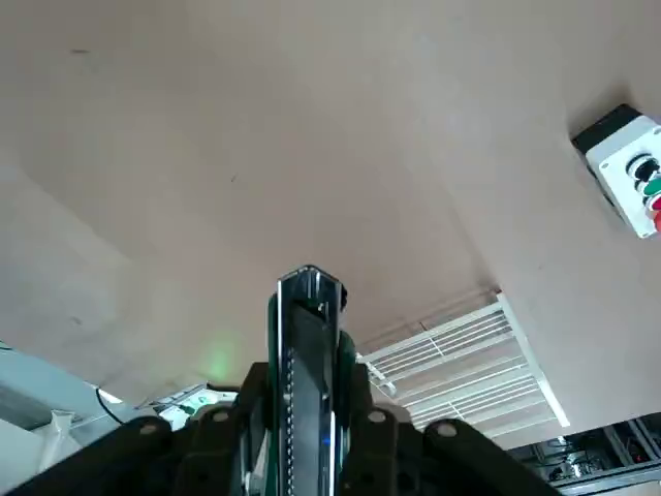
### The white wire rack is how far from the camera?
84.8 centimeters

